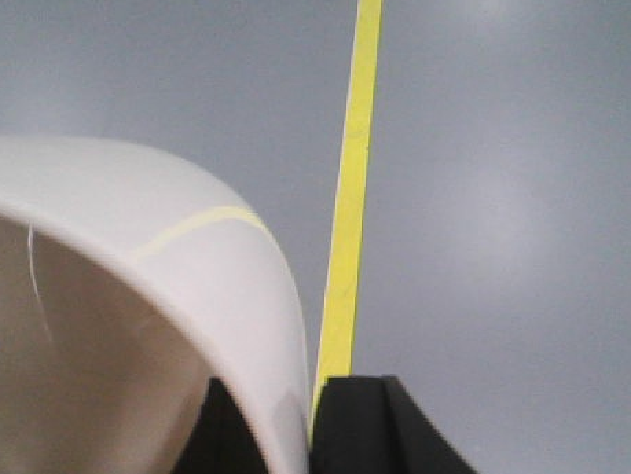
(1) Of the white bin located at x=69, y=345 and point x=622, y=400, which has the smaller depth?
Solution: the white bin located at x=69, y=345
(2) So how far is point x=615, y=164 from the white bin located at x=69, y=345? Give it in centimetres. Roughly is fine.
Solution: approx. 137 centimeters
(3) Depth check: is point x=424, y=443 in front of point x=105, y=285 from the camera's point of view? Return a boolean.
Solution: true
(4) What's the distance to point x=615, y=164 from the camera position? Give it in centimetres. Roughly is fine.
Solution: approx. 138 centimeters
